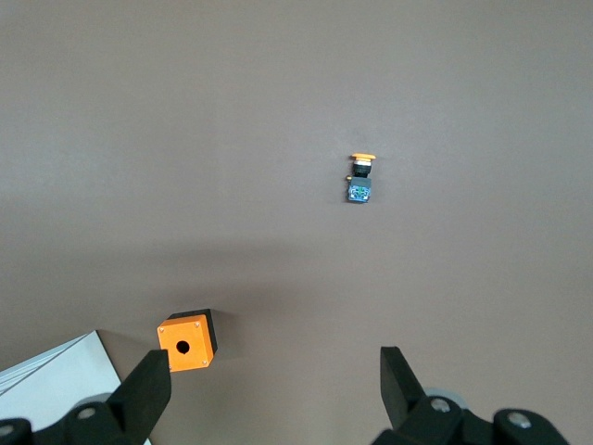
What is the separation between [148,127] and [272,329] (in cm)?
40.6

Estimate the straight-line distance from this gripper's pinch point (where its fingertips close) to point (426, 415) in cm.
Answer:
7.9

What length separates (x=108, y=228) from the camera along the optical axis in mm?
618

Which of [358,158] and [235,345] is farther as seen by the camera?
[235,345]

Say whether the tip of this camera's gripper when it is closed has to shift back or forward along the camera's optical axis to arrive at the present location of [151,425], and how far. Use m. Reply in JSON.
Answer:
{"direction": "back", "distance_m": 0.035}

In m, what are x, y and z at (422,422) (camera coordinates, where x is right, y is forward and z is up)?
(0.034, 0.098, -0.055)

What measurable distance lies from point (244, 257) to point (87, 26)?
0.459 m

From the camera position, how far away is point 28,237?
0.622 metres

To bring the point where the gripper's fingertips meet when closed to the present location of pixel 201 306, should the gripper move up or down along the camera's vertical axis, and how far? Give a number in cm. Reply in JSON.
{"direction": "down", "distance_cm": 8.5}

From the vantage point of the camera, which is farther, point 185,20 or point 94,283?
point 94,283

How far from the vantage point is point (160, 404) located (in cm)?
13.9

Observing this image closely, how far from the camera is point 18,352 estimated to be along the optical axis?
0.643 meters

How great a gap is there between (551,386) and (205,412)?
24.61 inches

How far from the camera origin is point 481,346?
628 millimetres

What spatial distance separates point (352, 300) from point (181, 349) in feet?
0.972

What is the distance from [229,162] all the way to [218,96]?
4.30 inches

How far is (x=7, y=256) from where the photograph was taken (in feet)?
2.052

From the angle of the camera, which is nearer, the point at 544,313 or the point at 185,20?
the point at 185,20

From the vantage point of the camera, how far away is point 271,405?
0.648 m

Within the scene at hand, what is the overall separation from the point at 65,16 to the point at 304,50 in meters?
0.396

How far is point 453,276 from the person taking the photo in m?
0.616

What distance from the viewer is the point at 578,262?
609 mm

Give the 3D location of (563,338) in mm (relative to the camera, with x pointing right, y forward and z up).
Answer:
(466, 624, -202)

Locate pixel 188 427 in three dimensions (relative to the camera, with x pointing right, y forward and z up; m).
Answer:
(-0.203, 0.656, -0.376)

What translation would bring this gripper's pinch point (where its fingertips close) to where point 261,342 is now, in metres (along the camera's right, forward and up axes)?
(-0.055, 0.471, -0.151)
